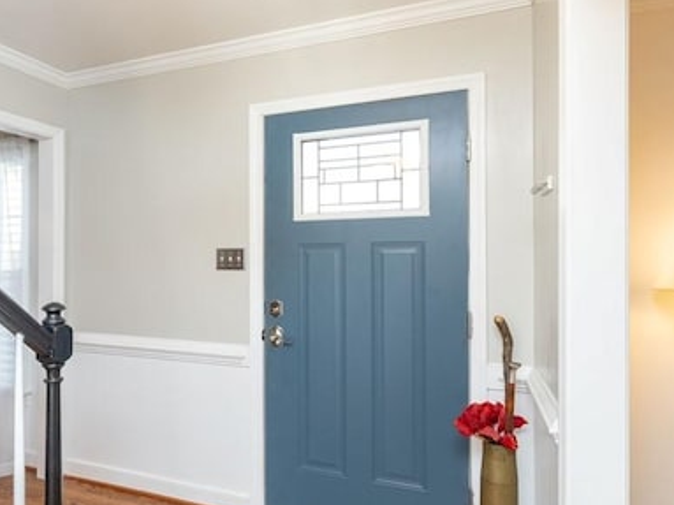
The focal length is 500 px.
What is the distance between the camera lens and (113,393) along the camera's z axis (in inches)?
107

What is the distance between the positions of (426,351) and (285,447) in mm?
845

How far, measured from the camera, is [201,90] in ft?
8.55

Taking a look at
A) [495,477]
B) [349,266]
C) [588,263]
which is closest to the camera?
[588,263]

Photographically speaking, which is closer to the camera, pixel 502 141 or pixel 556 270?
pixel 556 270

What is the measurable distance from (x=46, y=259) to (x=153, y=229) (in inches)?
28.6

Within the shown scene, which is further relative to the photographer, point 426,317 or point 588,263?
point 426,317

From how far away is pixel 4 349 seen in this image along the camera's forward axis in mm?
2886

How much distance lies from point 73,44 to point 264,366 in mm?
1927

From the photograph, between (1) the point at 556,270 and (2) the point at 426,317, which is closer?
(1) the point at 556,270

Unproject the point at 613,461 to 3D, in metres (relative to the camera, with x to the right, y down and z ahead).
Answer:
(0.70, 0.55, 1.46)

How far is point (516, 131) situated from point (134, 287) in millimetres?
2048

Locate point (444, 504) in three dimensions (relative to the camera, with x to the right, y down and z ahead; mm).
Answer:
(438, 1083, 2284)

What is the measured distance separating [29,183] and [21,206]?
6.0 inches

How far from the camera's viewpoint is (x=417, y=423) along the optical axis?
231 cm

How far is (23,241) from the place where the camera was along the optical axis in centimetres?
287

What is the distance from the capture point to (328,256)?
7.94 ft

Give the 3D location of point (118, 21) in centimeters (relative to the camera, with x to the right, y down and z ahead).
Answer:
(-103, -109, 222)

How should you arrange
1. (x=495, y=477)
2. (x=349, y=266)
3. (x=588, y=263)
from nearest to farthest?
(x=588, y=263)
(x=495, y=477)
(x=349, y=266)

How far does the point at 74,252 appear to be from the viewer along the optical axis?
9.18ft

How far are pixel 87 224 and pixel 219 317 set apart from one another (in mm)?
1024

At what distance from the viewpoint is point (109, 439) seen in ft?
8.88

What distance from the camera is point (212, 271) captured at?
8.45 feet
